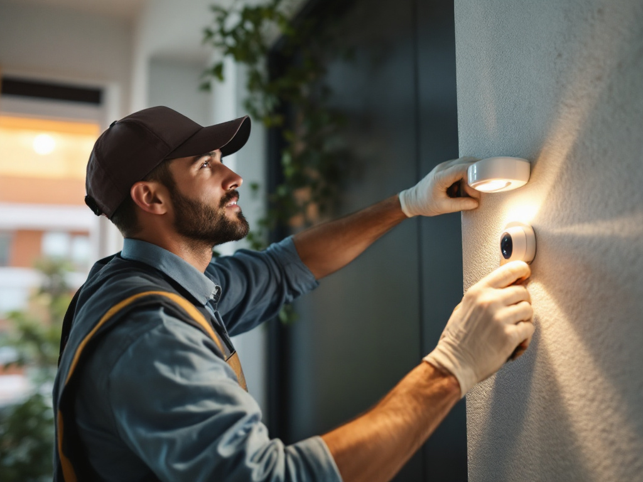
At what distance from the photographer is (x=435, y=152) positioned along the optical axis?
1311mm

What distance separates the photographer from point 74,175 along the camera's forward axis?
3615 millimetres

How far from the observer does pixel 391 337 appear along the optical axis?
150 centimetres

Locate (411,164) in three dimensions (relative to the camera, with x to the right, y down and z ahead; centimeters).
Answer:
(23, -19, 142)

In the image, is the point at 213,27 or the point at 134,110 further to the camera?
the point at 134,110

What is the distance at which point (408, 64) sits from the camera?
1454 millimetres

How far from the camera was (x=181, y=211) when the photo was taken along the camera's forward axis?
3.54ft

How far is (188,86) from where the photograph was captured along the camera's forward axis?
3180 millimetres

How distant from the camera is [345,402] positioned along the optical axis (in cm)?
175

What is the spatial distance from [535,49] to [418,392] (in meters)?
0.51

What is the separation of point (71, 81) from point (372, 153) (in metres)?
2.52

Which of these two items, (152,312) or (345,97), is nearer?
(152,312)

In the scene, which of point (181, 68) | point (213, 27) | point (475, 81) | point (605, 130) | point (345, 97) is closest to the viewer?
point (605, 130)

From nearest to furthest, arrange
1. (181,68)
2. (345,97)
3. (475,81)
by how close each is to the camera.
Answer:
(475,81) < (345,97) < (181,68)

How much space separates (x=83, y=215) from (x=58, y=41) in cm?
104

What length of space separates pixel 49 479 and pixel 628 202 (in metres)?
3.27

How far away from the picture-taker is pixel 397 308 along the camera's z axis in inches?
58.1

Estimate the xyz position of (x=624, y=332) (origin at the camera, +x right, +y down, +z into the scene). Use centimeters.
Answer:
(35, 11, 64)

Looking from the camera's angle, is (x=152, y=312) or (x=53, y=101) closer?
(x=152, y=312)

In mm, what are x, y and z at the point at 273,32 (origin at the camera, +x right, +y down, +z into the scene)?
(-193, -843, 2287)

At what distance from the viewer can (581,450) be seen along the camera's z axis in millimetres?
700

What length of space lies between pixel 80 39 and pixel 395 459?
3.44 m

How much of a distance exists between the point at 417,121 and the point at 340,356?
0.80 meters
